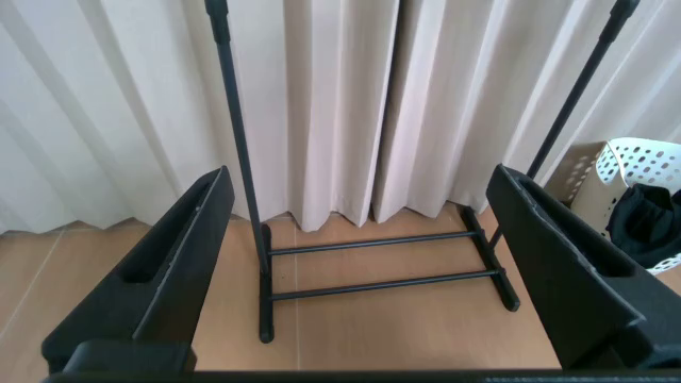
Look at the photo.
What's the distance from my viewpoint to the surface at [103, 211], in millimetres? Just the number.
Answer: 1193
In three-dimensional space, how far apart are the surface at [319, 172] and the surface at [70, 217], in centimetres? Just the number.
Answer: 89.2
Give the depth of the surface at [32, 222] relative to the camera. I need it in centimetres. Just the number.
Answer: 117.6
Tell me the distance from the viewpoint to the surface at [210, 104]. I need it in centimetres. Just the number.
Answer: 95.0
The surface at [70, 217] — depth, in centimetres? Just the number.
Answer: 120.6
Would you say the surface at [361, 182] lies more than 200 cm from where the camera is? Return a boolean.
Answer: false
